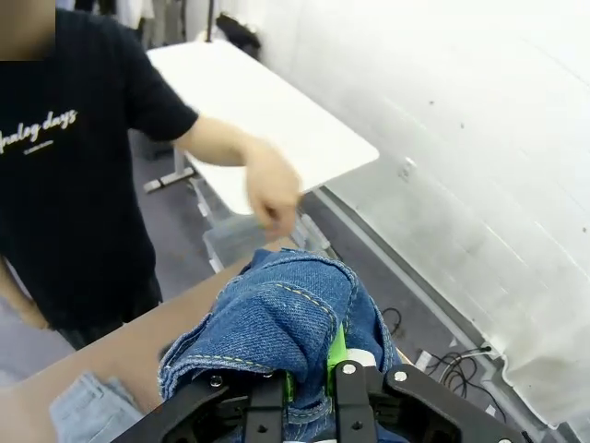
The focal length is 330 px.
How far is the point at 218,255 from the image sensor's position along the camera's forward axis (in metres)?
1.68

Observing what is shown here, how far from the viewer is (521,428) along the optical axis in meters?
1.38

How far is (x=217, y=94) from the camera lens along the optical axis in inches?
48.88

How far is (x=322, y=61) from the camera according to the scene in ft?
5.84

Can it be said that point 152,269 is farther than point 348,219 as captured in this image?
No

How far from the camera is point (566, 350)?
118.7 centimetres

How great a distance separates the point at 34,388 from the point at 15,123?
51.4cm

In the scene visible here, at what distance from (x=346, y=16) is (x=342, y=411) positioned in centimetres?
183.7

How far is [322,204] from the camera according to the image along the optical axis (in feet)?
7.15

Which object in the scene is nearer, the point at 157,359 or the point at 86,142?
the point at 86,142

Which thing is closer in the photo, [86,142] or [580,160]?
[86,142]

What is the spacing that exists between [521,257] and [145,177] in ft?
7.25

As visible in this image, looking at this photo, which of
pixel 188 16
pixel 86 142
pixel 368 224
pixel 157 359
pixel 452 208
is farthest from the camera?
pixel 188 16

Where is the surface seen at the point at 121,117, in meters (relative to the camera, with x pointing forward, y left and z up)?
(0.491, 0.289, 0.174)

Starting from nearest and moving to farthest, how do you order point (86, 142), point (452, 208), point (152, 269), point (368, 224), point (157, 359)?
point (86, 142) → point (157, 359) → point (152, 269) → point (452, 208) → point (368, 224)

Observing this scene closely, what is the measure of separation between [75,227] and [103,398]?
30.7cm

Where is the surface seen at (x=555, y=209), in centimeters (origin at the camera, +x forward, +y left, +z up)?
(109.0, -107.9, 5.5)

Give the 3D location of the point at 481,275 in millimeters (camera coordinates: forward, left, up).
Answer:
(1517, -955, -271)

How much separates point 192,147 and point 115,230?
22.3 centimetres

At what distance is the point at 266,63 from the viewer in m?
2.16

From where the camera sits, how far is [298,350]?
0.330ft

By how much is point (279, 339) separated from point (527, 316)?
1.77 meters

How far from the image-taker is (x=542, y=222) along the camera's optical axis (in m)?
1.16
